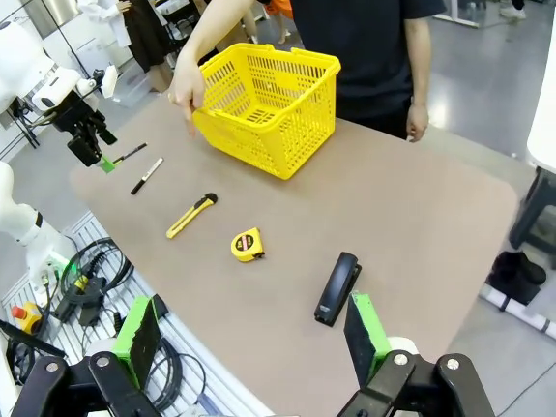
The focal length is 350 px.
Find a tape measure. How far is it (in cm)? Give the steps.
Position in the image: (248, 248)
Edges: (232, 252), (261, 241)
Apparent span = √((261 − 232)² + (252 − 241)²) = 31 px
True span ≈ 5.9 cm
Distance from the camera = focal length × true span / apparent span = 350 × 5.9 / 31 = 66.6 cm
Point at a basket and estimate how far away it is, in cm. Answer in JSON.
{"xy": [264, 107], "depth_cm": 96.5}
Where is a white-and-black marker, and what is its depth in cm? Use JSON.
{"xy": [153, 169], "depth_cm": 95.7}
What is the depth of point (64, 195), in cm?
267.7
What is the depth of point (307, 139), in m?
0.726
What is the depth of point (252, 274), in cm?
64.2
